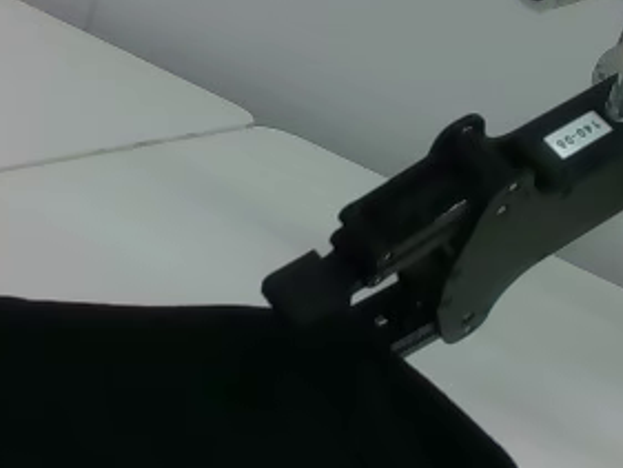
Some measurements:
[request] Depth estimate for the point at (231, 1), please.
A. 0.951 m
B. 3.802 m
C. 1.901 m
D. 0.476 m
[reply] A
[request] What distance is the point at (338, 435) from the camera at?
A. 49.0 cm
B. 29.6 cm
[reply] A
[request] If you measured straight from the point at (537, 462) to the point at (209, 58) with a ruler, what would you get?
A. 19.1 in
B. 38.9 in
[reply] A
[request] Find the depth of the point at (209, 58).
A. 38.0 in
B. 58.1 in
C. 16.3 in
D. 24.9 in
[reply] A
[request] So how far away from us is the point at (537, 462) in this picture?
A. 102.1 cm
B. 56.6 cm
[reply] B
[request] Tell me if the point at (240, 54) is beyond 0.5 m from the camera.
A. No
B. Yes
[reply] B
